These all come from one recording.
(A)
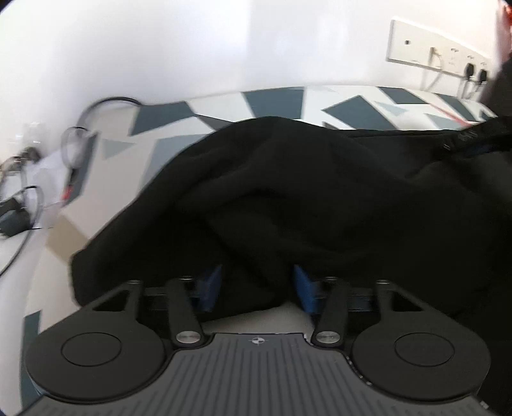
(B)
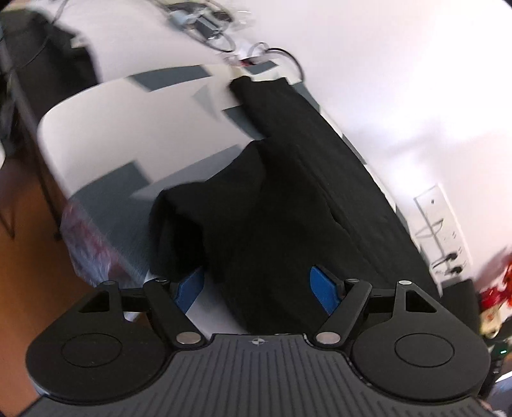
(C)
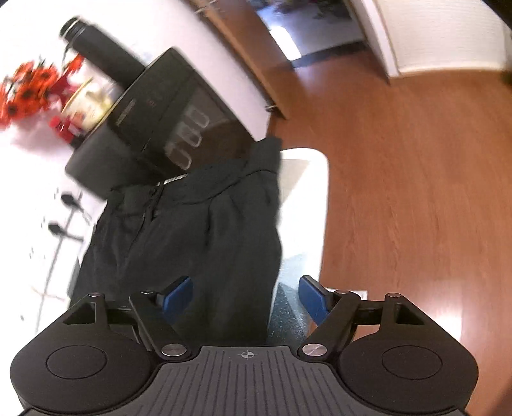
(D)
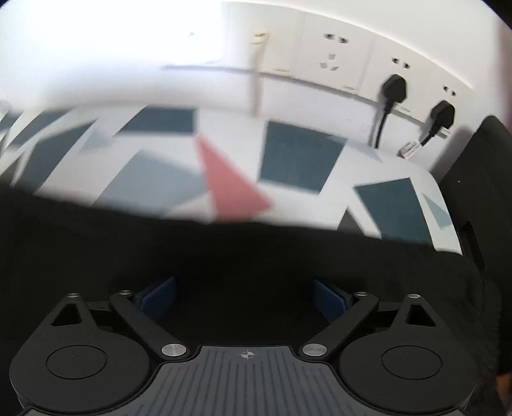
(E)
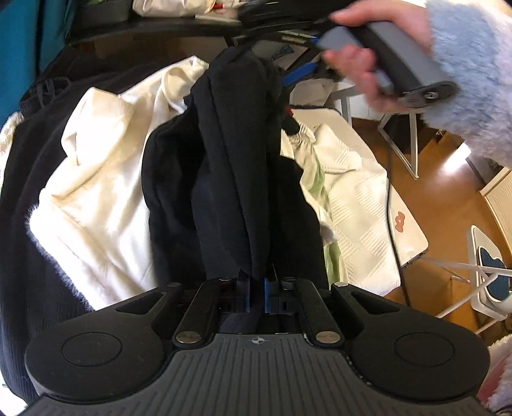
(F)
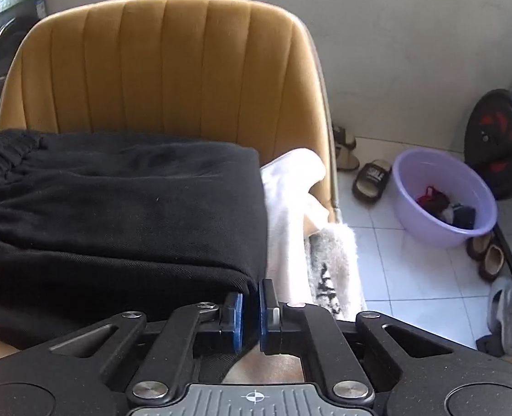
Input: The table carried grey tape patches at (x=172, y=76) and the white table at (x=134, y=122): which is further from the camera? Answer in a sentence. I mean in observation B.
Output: The table carried grey tape patches is deeper.
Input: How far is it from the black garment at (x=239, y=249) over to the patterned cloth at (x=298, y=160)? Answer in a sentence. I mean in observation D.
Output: My estimate is 0.130 metres.
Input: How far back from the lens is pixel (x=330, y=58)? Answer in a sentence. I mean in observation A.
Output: The camera is 0.347 metres from pixel (x=330, y=58).
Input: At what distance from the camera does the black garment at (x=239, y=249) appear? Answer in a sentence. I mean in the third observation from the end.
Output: The depth is 0.141 metres.
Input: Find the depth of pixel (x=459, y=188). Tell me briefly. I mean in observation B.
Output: Maybe 0.517 metres.
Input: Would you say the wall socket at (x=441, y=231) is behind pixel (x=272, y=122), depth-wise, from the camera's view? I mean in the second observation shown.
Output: Yes.
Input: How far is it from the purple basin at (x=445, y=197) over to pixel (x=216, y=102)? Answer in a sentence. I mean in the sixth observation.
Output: It's about 1.246 metres.
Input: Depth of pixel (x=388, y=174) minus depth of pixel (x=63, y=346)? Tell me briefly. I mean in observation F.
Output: Roughly 1.222 metres farther from the camera.
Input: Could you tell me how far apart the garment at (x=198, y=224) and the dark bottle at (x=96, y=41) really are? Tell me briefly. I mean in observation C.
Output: Straight line: 0.480 metres.
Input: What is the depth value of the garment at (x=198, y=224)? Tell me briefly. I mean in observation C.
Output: Maybe 0.252 metres.
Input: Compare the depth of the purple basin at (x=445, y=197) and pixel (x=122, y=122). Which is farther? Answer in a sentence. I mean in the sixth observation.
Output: The purple basin at (x=445, y=197) sits farther back.
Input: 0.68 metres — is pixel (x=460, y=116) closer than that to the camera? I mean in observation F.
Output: No.
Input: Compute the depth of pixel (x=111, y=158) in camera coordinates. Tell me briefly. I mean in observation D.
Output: Approximately 0.213 metres.
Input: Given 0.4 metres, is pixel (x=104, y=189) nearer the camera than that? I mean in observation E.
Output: Yes.
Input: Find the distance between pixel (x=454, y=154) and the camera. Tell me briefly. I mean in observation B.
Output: Depth: 0.479 metres.
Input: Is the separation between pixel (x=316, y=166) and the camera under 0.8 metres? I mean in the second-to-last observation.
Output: Yes.
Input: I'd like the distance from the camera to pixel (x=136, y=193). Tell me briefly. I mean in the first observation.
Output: Looks like 0.241 metres.
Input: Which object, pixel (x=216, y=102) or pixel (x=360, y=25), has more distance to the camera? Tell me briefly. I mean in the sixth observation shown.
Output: Farther: pixel (x=360, y=25)
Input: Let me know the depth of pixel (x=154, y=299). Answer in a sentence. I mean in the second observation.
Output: The depth is 0.078 metres.
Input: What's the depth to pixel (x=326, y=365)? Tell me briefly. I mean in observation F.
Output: 0.064 metres or so.
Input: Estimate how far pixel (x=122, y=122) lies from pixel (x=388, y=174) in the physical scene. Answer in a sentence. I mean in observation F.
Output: It's about 1.173 metres.
